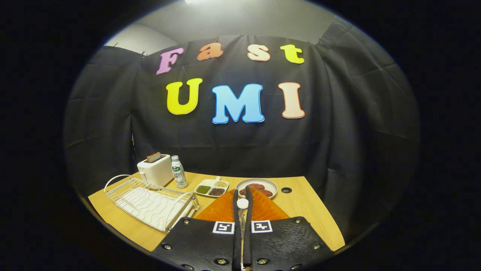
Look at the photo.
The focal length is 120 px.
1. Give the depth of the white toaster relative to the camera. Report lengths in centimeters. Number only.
49.9
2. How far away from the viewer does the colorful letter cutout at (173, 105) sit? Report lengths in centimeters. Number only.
79.0
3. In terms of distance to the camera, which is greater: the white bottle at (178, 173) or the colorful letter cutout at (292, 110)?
colorful letter cutout
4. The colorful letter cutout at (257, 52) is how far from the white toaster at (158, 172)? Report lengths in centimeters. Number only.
113.4
